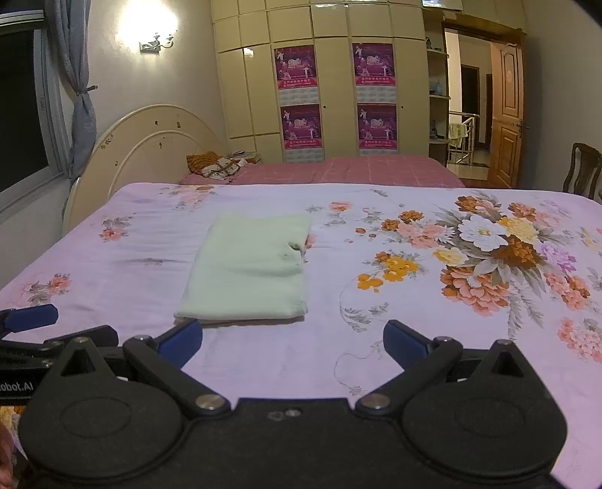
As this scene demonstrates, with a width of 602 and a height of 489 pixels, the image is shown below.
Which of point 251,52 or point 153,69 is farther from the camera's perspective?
point 251,52

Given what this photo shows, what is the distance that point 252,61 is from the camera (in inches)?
90.55

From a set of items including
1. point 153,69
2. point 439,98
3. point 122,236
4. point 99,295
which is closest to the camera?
point 99,295

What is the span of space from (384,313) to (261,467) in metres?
0.34

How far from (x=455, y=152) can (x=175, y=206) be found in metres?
4.46

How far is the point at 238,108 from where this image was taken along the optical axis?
2592mm

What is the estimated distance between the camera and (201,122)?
7.018ft

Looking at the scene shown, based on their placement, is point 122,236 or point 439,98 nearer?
point 122,236

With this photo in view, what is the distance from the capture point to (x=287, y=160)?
9.345 ft

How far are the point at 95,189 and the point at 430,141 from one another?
3006mm

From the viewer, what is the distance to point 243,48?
222.2 centimetres

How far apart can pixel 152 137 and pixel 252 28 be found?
167.3cm

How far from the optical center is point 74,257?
53.3 centimetres

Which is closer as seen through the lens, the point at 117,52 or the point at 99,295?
the point at 99,295

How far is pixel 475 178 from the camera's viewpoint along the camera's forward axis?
10.689 ft

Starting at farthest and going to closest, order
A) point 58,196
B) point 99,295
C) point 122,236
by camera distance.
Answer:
1. point 58,196
2. point 122,236
3. point 99,295

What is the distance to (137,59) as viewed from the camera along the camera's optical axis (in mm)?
1296

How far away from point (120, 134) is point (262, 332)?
1.56 meters

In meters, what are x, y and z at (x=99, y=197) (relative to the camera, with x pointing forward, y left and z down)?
(1.189, 1.029, -0.314)

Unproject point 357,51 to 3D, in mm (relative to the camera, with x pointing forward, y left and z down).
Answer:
(2120, -603, -1987)

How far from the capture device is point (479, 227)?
0.53 m

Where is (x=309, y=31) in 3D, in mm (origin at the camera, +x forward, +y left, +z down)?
(2059, -138, -2192)

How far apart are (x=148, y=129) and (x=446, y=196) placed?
1731 mm
